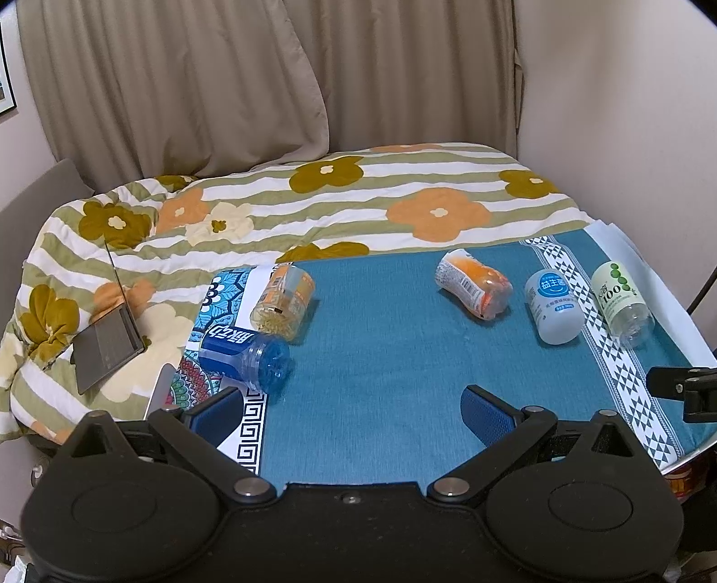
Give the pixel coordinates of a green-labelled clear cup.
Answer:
(621, 304)

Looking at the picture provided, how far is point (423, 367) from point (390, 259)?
19.9cm

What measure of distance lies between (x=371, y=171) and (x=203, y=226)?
1.990ft

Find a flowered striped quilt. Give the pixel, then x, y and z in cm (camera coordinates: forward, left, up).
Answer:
(313, 201), at (105.0, 14.2, 28.8)

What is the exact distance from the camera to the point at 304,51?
3.574ft

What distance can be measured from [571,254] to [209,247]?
0.926 m

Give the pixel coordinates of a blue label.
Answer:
[553, 284]

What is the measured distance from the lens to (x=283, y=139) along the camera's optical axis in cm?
134.2

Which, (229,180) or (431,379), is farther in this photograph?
(229,180)

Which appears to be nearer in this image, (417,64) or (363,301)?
(363,301)

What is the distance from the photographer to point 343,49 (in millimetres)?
1154

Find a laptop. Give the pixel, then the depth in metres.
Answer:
[106,335], 0.710 metres

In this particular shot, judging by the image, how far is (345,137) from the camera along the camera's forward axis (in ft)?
4.715

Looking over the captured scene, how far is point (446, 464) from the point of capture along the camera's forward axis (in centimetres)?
27.8

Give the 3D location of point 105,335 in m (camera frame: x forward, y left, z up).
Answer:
(0.711, 0.675, -0.108)

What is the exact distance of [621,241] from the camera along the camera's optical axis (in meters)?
0.439

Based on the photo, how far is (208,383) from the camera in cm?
37.1

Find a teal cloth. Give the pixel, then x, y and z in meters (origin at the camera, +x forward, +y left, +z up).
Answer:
(381, 342), at (0.394, -0.027, -0.060)

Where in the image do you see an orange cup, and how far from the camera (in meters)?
[474,291], 0.374 meters

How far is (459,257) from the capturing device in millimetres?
403

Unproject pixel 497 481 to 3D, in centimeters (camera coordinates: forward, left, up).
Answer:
(6.1, -3.1, -4.1)

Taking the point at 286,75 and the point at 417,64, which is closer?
the point at 286,75

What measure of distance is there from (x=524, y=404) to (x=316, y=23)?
1452 mm
